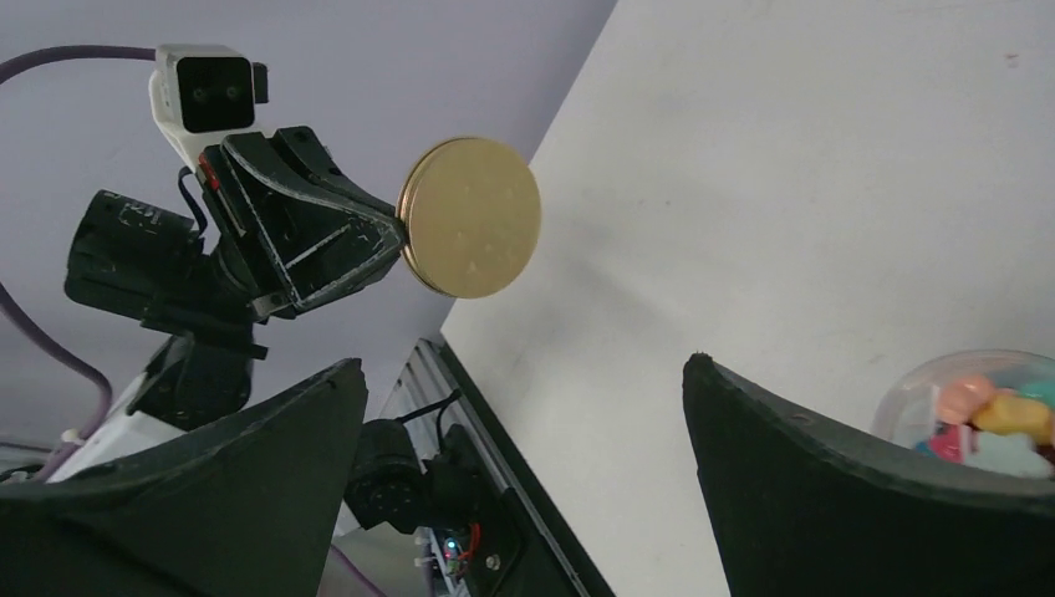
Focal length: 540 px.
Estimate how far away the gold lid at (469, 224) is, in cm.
26.5
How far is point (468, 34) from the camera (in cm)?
67.3
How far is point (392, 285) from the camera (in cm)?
77.0
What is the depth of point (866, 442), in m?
0.087
